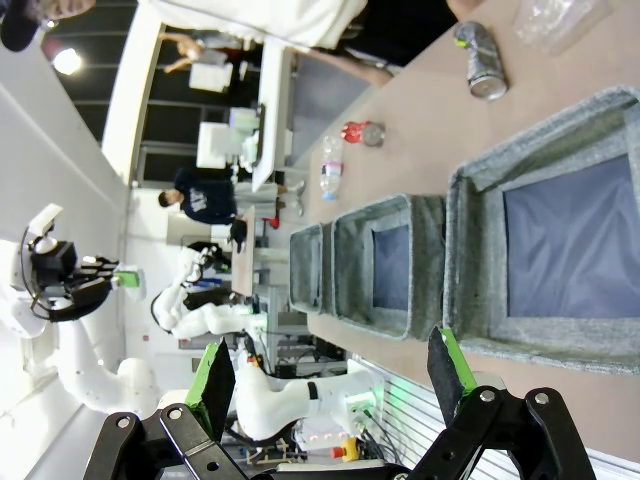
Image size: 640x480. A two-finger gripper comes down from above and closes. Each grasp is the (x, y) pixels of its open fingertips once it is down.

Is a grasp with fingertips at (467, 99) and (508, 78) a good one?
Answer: No

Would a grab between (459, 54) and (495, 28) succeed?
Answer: Yes

